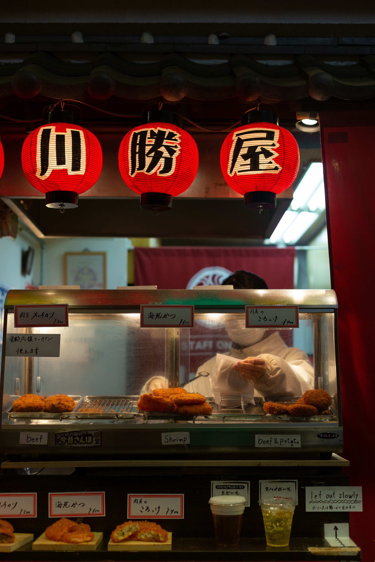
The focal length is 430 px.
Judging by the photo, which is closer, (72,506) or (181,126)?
(72,506)

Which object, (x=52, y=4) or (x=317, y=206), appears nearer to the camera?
(x=52, y=4)

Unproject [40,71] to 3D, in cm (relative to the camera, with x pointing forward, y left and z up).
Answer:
(263, 89, 127)

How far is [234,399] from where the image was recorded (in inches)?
99.3

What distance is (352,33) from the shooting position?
3.04 meters

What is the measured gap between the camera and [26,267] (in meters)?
6.42

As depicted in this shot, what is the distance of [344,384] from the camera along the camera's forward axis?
8.95 ft

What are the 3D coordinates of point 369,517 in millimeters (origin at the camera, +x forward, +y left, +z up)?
(2598, -1093, -1420)

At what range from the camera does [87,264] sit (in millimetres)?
7266

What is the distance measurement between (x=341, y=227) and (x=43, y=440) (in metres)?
2.23

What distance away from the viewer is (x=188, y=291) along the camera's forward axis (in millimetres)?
2432

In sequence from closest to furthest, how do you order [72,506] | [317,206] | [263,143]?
[72,506]
[263,143]
[317,206]

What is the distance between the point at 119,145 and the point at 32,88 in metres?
1.34

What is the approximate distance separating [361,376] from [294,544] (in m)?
1.08

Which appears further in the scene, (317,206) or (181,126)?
(317,206)

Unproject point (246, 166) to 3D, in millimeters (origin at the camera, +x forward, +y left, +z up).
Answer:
(2656, -364, 701)

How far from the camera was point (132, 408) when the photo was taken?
2463mm

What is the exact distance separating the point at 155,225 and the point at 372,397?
3219mm

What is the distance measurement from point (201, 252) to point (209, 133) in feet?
9.11

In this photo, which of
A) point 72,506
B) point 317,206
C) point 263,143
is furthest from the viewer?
point 317,206

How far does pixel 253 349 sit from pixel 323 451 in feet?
2.10

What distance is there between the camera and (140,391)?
8.16 ft

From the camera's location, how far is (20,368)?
8.09ft
